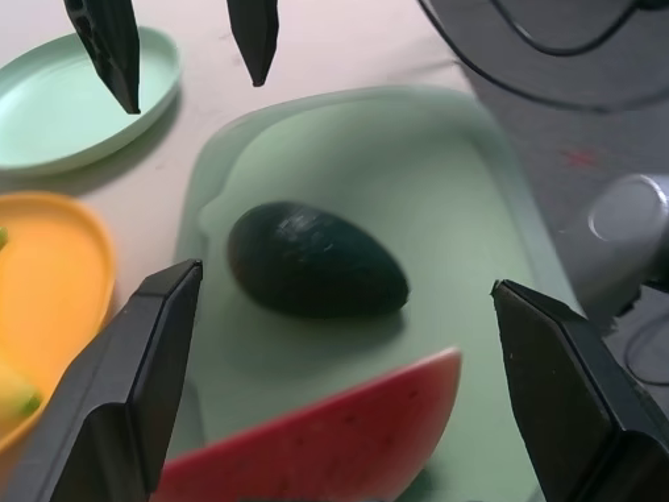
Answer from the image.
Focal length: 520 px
| the point at (70,232) z-depth | 33.4 centimeters. |
| dist the point at (410,179) to the point at (196,334) | 16.2 centimeters. |
| camera-to-point at (224,419) distance | 25.1 centimeters. |
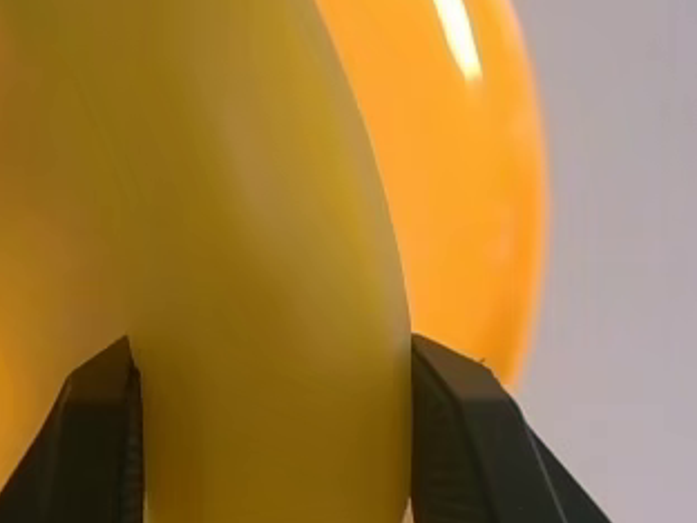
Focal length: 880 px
| the point at (597,428) z-depth | 27.4 centimeters. |
| dist the point at (597,428) to the point at (81,32) | 21.6 centimeters. |
| camera-to-point at (407,88) distance | 22.6 centimeters. |
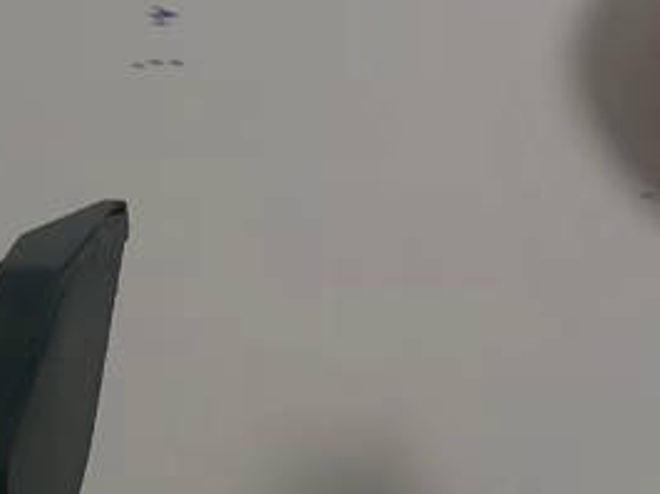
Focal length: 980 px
| the point at (318,155) z-depth | 25.3 centimeters. |
| dist the point at (596,147) to the point at (197,445) | 12.1 centimeters. |
| camera-to-point at (224,187) distance | 24.8 centimeters. |
